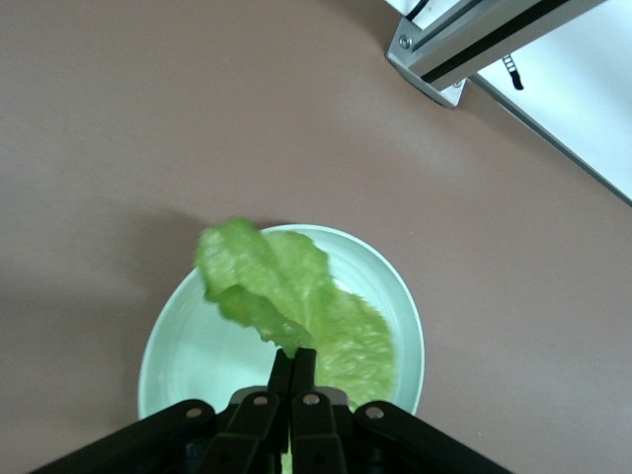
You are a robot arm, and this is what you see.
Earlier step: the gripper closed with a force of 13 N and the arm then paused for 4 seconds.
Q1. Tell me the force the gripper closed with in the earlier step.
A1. The gripper closed with a force of 13 N.

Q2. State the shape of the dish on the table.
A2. It is round.

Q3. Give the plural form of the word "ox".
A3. The plural of "ox" is "oxen".

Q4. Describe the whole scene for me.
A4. A black gripper reaches over a pale mint plate with green lettuce on it, resting on a plain brownish surface. A metal frame piece with a black stripe is at the top right, next to a bright white area.

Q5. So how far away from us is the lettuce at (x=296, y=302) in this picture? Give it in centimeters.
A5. About 16.3 cm

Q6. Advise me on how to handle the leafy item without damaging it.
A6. Grip it lightly, since a tight squeeze could bruise or tear the leaf.

